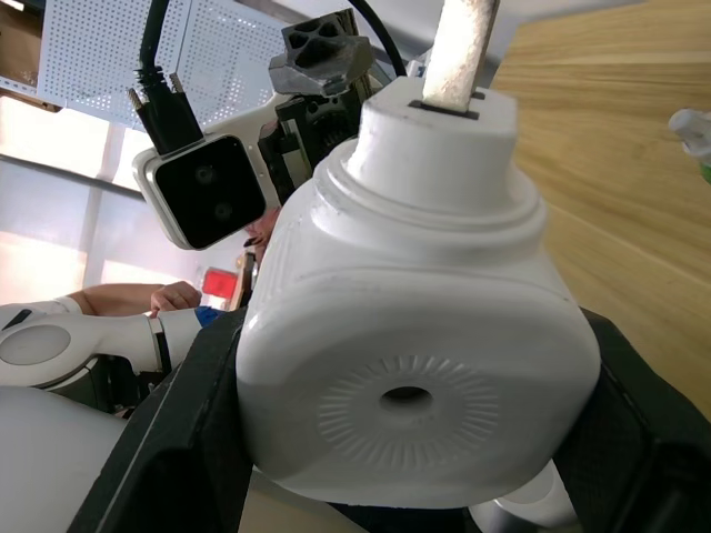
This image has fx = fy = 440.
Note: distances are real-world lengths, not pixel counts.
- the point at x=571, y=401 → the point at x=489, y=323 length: 0.02 m
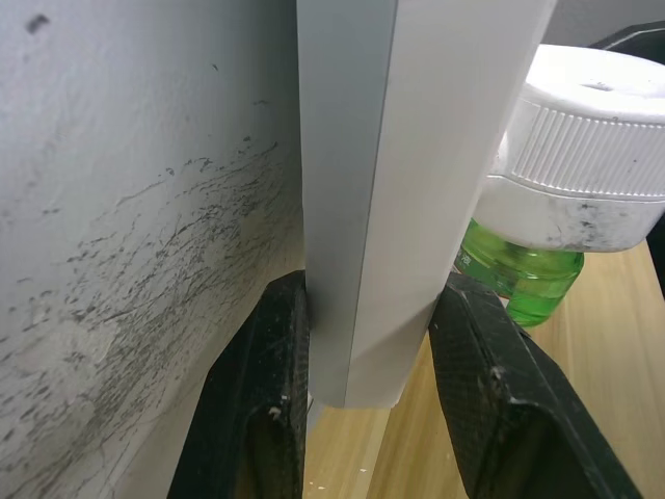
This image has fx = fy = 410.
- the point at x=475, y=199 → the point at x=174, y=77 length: 0.05 m
